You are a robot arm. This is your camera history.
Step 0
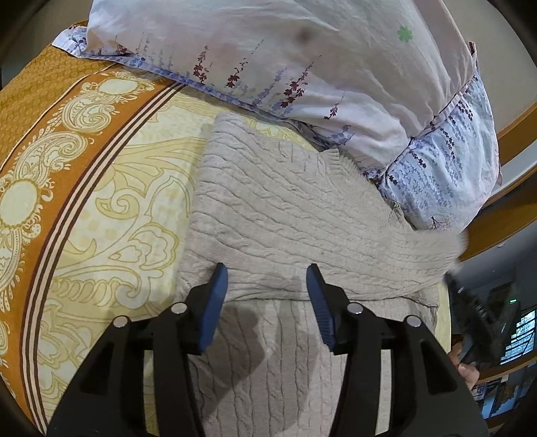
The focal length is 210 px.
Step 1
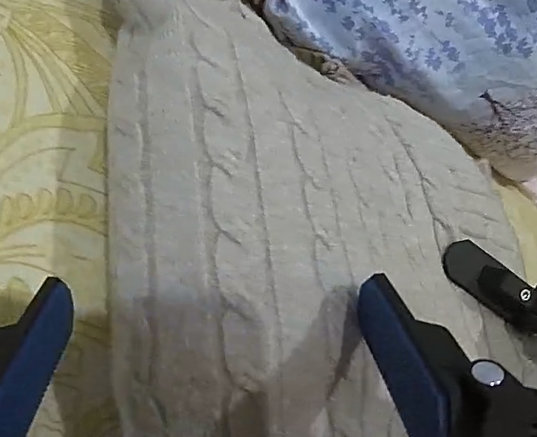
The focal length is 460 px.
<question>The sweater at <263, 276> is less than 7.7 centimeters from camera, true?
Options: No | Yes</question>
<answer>No</answer>
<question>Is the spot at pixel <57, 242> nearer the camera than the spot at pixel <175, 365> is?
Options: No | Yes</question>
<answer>No</answer>
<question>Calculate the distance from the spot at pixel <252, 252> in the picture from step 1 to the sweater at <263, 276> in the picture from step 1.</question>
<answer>0.7 centimeters</answer>
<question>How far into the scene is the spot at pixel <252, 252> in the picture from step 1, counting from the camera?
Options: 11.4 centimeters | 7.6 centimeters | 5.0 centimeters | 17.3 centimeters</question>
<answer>11.4 centimeters</answer>
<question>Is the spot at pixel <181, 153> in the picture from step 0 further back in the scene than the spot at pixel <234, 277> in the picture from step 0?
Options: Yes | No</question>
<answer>Yes</answer>
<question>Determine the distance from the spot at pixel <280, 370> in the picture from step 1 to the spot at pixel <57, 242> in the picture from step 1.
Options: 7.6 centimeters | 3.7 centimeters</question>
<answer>7.6 centimeters</answer>
